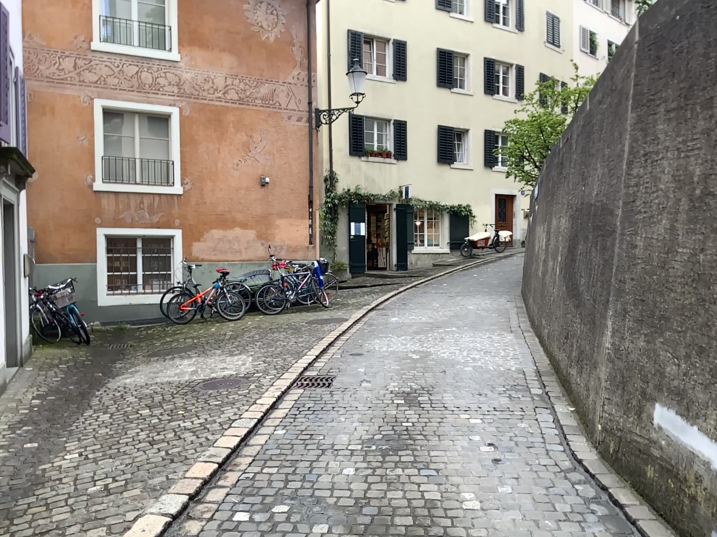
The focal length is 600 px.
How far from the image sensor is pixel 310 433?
4316 mm

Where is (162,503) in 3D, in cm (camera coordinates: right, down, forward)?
(-101, 125, 318)

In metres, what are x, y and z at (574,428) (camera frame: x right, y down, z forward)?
(1.58, 1.14, 4.24)

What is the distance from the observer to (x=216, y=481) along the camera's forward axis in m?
3.46

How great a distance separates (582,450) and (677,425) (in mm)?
1086

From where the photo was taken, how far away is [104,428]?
15.0 ft

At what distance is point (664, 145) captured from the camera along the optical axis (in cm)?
337

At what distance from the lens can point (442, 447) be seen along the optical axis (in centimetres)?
402

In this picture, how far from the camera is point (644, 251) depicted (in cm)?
345

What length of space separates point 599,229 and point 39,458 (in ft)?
13.8

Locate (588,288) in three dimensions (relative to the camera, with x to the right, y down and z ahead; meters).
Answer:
(1.78, 0.15, 4.51)

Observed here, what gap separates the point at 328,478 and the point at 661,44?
3244 mm

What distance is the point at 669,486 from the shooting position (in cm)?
294

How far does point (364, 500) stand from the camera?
3.24m

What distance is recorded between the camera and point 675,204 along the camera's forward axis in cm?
315

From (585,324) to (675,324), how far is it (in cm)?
147
